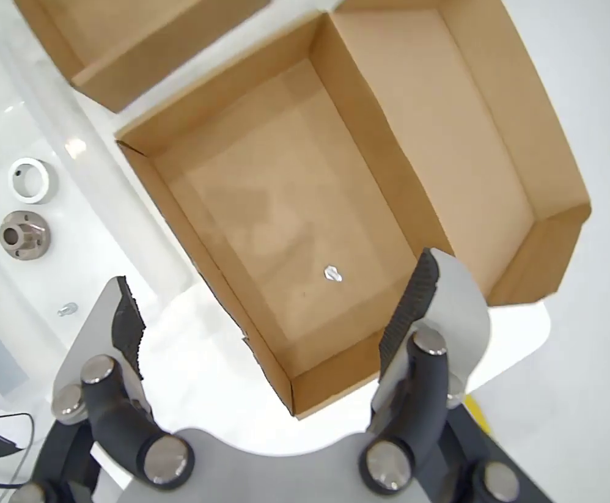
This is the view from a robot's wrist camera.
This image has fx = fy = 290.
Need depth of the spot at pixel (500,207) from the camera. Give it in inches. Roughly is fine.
Its depth is about 14 inches.
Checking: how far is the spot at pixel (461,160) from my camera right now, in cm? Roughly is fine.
Depth: 33 centimetres.
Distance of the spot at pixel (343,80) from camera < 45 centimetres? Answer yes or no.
yes
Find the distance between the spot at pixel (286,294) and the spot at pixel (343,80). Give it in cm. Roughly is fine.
Roughly 23 centimetres.
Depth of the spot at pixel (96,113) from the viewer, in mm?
Depth: 298 millimetres.
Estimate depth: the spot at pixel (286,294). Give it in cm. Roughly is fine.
I'd estimate 34 centimetres.
